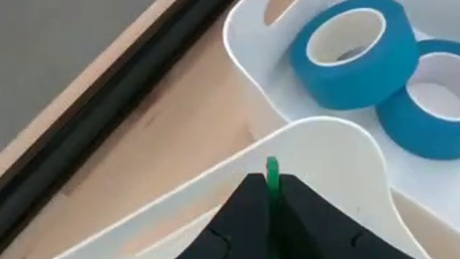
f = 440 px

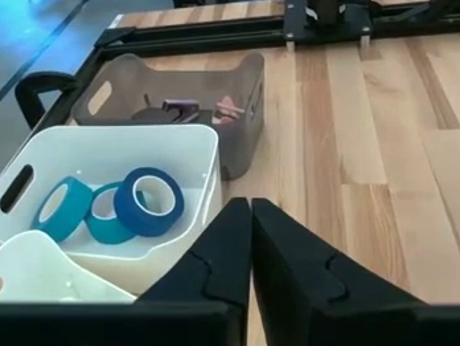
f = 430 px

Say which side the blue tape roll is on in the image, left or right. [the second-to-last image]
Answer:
right
